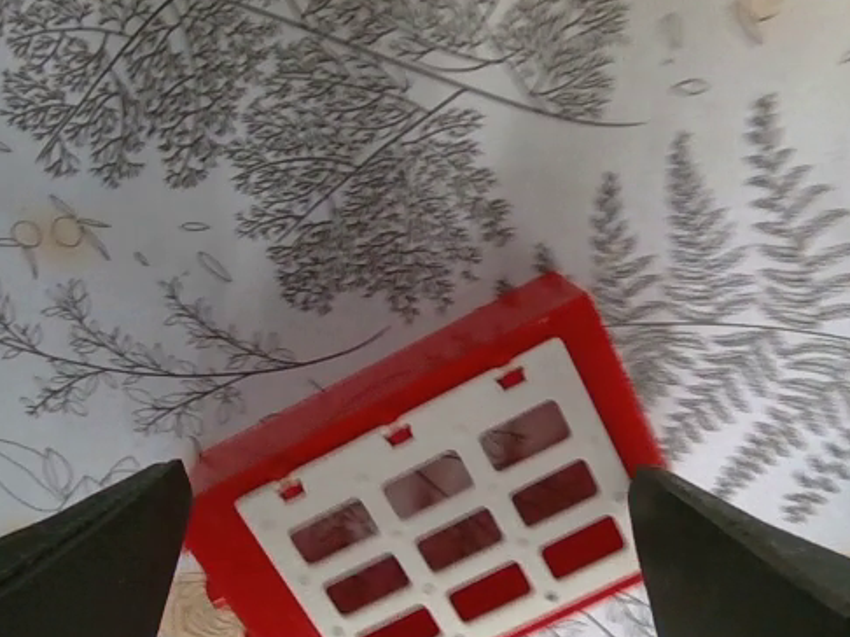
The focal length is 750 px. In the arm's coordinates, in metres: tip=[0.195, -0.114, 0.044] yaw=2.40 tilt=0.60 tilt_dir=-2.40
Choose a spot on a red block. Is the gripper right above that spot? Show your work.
Red block: pixel (410, 520)
Where the gripper would land: (404, 479)
Error right in the image ≈ 0.000 m
Error up in the image ≈ -0.009 m
Image right, in the arm's axes = (cos(yaw), sin(yaw)) = (cos(2.40), sin(2.40)) = (-0.737, 0.675)
Image up, in the arm's axes = (-sin(yaw), cos(yaw)) = (-0.675, -0.737)
Move = error right · image right + error up · image up = 0.000 · (-0.737, 0.675) + (-0.009) · (-0.675, -0.737) = (0.006, 0.007) m
New position = tip + move = (0.195, -0.114) + (0.006, 0.007) = (0.201, -0.107) m
Length of the move = √(0.006² + 0.007²) = 0.009 m
Lined up (within 0.02 m)? 0.009 < 0.02, so yes
